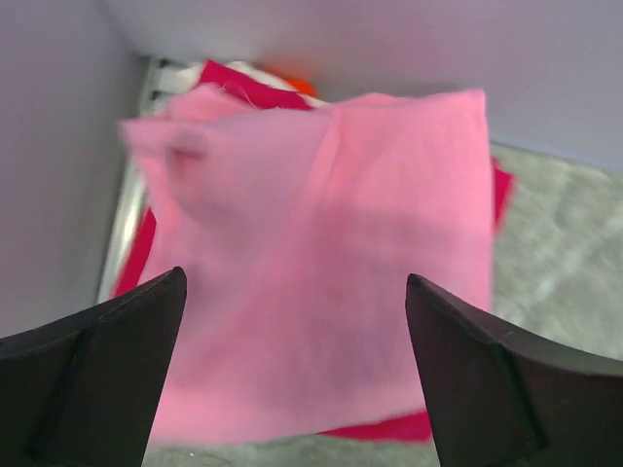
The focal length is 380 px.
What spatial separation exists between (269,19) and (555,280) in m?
0.326

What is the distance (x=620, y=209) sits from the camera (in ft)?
1.160

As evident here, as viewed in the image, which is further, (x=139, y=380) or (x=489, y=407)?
(x=139, y=380)

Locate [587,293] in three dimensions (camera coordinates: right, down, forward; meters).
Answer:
(0.257, 0.053, 0.348)

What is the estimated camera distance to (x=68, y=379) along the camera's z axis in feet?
0.257

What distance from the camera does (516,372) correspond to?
6.9 centimetres

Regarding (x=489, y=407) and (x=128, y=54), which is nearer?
(x=489, y=407)

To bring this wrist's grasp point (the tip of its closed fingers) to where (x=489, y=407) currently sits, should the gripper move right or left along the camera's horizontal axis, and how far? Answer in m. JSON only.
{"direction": "right", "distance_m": 0.044}

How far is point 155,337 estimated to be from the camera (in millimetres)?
121

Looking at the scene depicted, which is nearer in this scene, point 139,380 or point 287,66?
point 139,380

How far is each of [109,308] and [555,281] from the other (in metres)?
0.372

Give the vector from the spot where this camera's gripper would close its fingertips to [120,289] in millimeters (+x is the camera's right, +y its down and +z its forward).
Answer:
(-111, 15, 84)

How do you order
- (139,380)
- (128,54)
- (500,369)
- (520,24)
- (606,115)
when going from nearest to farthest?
(500,369)
(139,380)
(520,24)
(606,115)
(128,54)

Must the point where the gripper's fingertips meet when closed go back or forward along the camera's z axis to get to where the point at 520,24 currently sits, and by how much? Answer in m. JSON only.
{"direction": "forward", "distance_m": 0.045}

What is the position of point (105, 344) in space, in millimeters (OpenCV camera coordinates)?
(-50, 27, 92)

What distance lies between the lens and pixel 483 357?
8.3cm

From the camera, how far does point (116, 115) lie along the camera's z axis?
309mm

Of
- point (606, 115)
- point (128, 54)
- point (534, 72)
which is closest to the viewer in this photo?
point (534, 72)

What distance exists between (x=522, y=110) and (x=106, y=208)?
13.51 inches

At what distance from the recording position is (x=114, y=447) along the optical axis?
9.7cm

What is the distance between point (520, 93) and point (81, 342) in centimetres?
29.1

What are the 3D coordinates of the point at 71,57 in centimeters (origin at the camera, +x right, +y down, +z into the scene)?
(-15.4, -11.5, 24.4)

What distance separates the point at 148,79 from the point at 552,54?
0.298 meters

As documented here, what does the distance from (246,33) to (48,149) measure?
150 mm

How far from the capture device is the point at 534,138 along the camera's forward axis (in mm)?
327

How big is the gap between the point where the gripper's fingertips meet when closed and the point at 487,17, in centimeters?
16.9

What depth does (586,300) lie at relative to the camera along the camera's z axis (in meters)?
0.348
